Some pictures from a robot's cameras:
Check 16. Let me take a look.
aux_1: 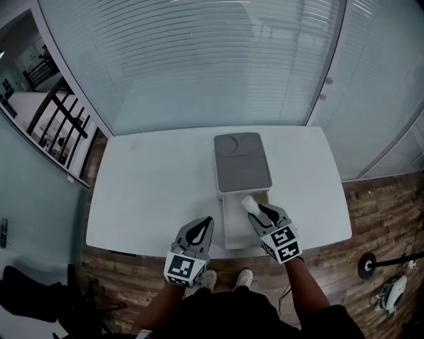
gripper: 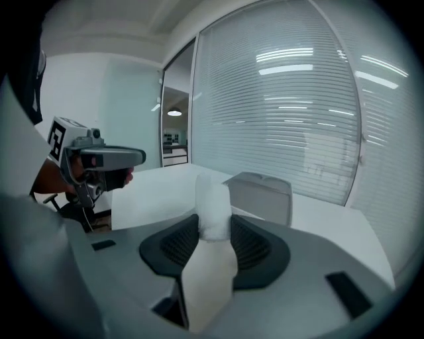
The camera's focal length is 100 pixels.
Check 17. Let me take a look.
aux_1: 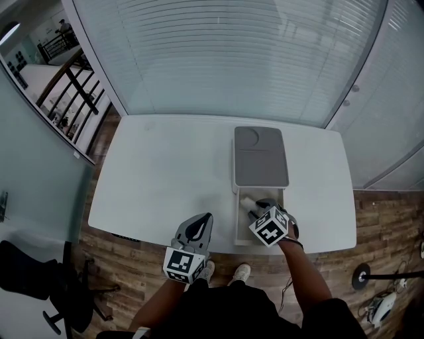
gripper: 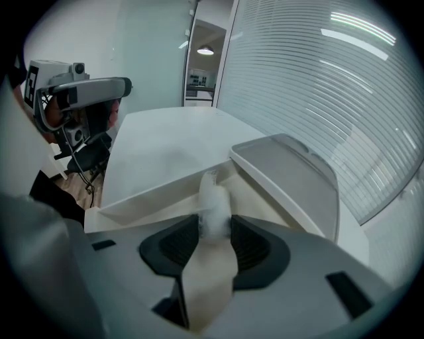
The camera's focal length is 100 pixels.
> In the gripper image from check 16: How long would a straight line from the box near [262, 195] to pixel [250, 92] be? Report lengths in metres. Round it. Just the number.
0.55
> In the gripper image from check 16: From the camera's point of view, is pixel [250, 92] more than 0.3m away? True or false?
True
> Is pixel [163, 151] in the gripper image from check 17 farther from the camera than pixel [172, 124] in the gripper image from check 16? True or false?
False
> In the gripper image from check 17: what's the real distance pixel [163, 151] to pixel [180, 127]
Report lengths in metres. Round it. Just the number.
0.16
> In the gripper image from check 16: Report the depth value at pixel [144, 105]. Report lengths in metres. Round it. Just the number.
1.17
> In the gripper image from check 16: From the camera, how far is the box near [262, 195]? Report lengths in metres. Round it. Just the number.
0.24
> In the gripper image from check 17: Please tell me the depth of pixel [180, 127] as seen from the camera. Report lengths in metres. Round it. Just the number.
0.36
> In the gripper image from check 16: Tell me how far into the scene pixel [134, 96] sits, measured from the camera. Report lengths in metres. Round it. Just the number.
1.02
